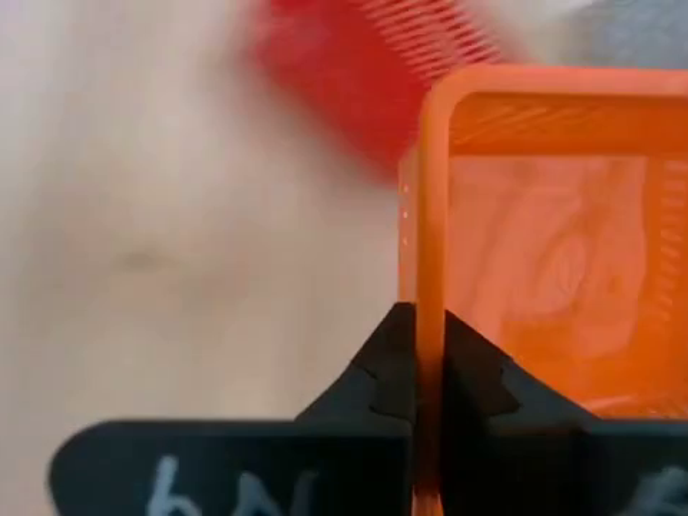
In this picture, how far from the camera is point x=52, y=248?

about 222 millimetres

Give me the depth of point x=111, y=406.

about 239 millimetres

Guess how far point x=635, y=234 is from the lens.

about 190 millimetres

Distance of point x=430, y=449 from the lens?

about 77 millimetres

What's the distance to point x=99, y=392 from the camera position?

about 236 millimetres

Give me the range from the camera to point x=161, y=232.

about 247 millimetres

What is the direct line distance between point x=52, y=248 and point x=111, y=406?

about 84 millimetres

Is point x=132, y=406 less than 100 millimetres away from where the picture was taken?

no

